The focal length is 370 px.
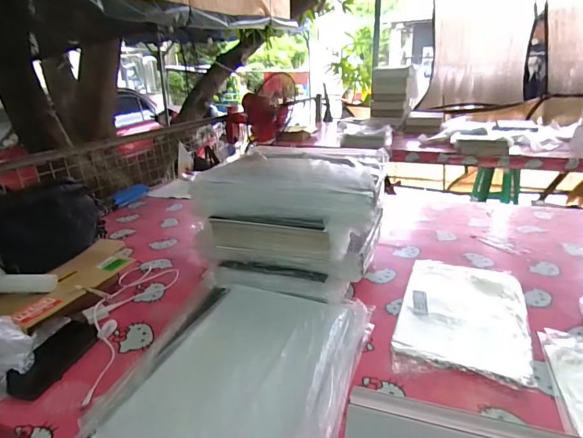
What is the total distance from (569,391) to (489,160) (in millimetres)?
1748

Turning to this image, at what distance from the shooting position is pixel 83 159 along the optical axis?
136.3 centimetres

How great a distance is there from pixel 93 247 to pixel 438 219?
1.00 metres

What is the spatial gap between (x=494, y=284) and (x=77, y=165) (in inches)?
53.84

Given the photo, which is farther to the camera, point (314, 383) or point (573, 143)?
point (573, 143)

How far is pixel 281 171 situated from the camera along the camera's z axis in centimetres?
75.0

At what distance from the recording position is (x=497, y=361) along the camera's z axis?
60.3 centimetres

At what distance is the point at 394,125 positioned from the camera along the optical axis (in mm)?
2699

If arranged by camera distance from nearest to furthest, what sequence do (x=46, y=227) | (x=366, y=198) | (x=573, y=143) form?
(x=366, y=198) → (x=46, y=227) → (x=573, y=143)

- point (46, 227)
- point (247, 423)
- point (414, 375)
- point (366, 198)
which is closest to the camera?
point (247, 423)

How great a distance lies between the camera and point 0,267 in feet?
2.41

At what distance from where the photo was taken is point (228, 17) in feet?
8.11

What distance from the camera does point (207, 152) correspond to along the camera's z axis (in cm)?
201.7

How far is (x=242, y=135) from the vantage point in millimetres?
2177

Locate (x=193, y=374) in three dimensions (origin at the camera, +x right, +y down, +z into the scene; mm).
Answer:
(-153, 243, 575)

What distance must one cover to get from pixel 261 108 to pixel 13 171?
1.25 m

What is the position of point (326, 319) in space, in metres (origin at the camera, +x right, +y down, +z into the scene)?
(0.066, 0.188, 0.686)

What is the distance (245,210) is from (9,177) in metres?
0.90

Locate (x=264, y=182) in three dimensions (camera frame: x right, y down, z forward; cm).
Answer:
(-5.6, -7.5, 76.0)

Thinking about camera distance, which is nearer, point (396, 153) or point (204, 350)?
point (204, 350)

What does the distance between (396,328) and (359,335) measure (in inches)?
3.31

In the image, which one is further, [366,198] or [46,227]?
[46,227]

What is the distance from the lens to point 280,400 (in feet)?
1.75
